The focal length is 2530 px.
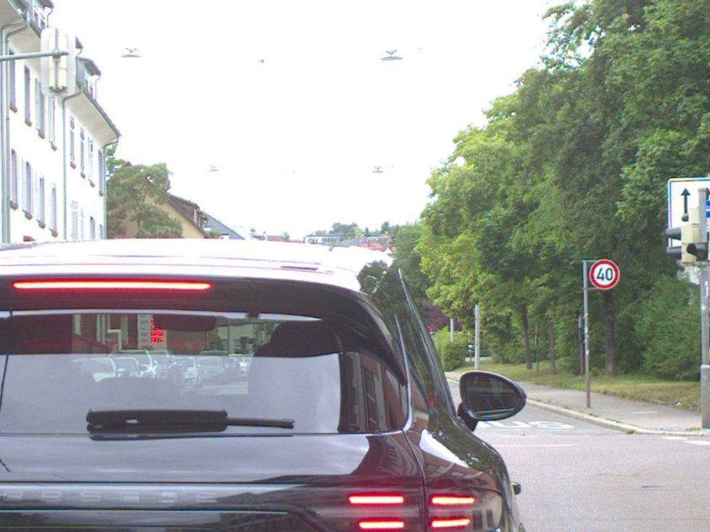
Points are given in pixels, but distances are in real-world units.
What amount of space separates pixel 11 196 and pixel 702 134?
113 ft

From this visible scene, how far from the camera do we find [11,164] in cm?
7421

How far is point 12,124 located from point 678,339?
20.5m

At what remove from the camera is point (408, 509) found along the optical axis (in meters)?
5.40

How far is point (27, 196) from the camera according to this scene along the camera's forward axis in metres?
77.3

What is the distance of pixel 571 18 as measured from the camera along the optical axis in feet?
172

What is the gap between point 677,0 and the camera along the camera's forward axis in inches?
1860

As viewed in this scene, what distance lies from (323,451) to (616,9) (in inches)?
1830

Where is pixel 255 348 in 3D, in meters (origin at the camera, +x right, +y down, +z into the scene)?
(-0.21, 0.17, 5.34)

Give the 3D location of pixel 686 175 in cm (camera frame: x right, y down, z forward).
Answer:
(572, -155, 4361)

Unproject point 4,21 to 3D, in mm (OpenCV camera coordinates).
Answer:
(-10160, -7024, 73564)

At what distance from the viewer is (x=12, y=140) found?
74.3 m

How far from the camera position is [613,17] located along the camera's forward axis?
5090 cm

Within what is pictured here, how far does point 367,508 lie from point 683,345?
66.6 meters

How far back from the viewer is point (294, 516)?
533 cm

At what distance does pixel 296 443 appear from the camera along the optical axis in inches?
212

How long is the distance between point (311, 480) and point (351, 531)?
0.52 ft

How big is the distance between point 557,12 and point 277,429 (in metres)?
58.5
